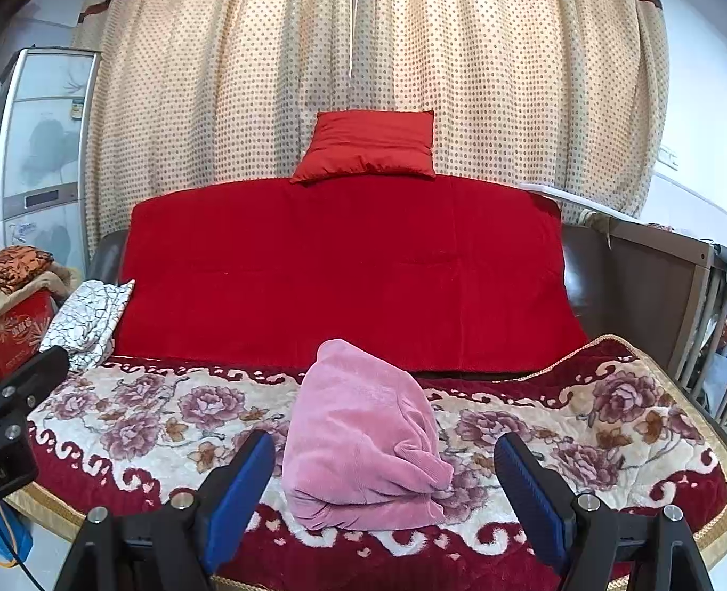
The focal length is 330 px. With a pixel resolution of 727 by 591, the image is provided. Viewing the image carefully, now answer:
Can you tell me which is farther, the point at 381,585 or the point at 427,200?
the point at 427,200

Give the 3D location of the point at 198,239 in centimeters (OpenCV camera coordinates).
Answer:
(-48.2, -17.6, 86.3)

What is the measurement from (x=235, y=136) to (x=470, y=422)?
3.760ft

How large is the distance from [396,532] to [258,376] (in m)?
0.438

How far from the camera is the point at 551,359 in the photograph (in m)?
0.678

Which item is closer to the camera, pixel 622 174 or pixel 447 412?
pixel 447 412

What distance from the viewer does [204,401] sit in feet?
1.796

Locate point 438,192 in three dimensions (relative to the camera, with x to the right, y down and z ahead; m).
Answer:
(0.193, -0.277, 0.820)

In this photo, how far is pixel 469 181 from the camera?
0.836m

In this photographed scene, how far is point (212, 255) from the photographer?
2.760 ft

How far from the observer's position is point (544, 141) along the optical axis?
916 millimetres

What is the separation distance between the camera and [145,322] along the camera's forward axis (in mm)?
788

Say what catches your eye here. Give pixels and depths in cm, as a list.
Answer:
- red blanket (342, 265): 79.9 cm
- floral sofa cover (134, 421): 46.2 cm
- red cushion (368, 145): 89.4 cm
- pink plush garment (364, 442): 31.7 cm

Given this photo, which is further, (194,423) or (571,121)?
(571,121)

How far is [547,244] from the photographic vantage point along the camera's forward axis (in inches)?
31.00

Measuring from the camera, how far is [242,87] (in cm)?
95.4

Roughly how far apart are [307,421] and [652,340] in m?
0.887

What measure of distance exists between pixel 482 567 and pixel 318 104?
4.257 feet
